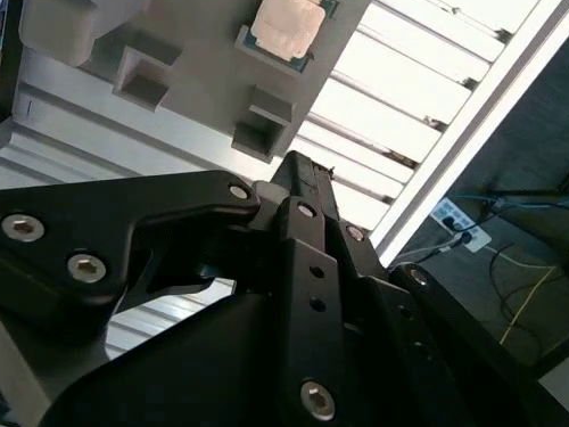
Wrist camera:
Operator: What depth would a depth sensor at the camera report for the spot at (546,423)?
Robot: 8.8cm.
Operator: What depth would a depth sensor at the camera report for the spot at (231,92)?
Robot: 35.2cm.
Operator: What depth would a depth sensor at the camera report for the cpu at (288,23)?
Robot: 30.8cm.
